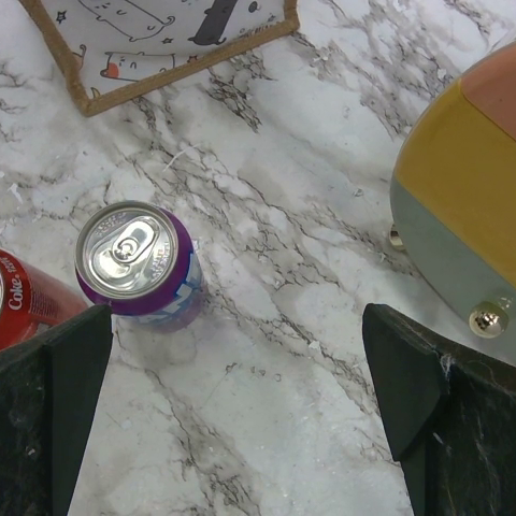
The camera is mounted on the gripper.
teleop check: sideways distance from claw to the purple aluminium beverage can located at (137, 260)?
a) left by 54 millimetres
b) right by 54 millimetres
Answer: a
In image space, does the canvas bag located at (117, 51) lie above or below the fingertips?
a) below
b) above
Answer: b
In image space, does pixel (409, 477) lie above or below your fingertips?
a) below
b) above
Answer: a
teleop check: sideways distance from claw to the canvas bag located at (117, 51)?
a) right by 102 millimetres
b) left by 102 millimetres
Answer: b
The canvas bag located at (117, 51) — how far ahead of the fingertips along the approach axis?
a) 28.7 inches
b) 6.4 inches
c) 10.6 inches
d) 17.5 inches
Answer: c
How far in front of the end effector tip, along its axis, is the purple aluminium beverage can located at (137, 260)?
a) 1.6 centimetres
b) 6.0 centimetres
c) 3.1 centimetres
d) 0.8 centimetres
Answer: b
